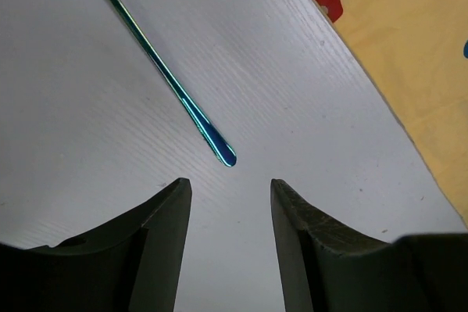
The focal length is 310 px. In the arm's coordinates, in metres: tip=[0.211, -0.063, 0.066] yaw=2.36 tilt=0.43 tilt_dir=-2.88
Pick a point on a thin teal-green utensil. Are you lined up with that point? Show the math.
Thin teal-green utensil: at (211, 134)
Spot straight below the gripper: (211, 133)
Offset right in the picture ≈ -0.001 m
Offset up in the picture ≈ -0.001 m
Picture right, in the arm's axes = (cos(yaw), sin(yaw)) = (cos(2.36), sin(2.36)) = (-0.710, 0.704)
Picture up, in the arm's axes = (-sin(yaw), cos(yaw)) = (-0.704, -0.710)
Move = offset right * picture right + offset up * picture up = -0.001 * (-0.710, 0.704) + (-0.001) * (-0.704, -0.710) = (0.001, 0.000) m
New position = tip + move = (0.211, -0.063) + (0.001, 0.000) = (0.212, -0.063) m
Distance to move = sqrt(0.001^2 + 0.000^2) = 0.001 m
Lined up (within 0.02 m)? 0.001 < 0.02, so yes
